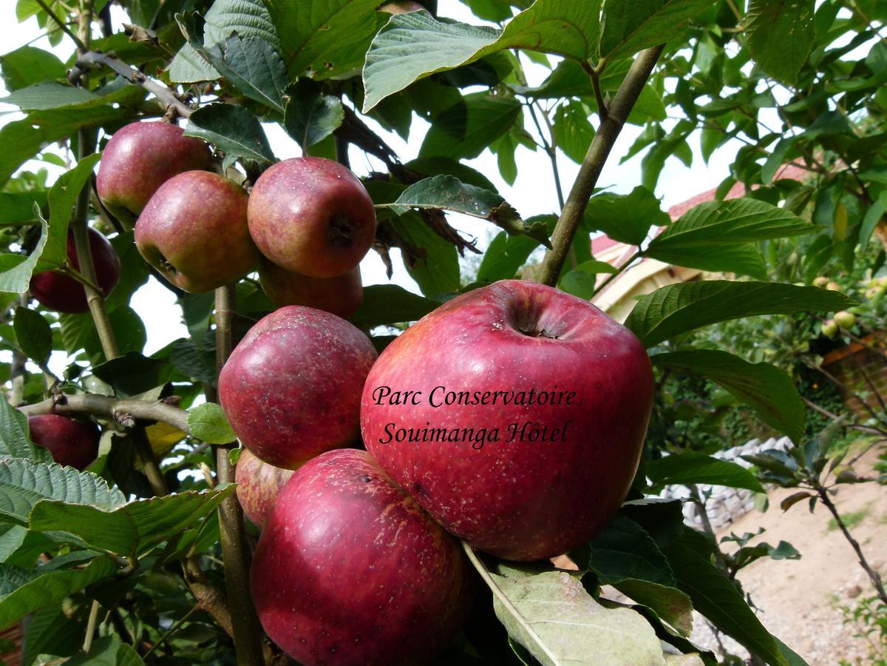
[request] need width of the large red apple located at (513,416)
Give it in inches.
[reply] 3.6
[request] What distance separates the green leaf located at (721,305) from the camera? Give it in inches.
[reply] 15.3
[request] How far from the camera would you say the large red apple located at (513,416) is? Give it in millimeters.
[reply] 294
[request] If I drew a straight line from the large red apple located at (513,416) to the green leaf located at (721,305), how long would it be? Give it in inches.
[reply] 5.5
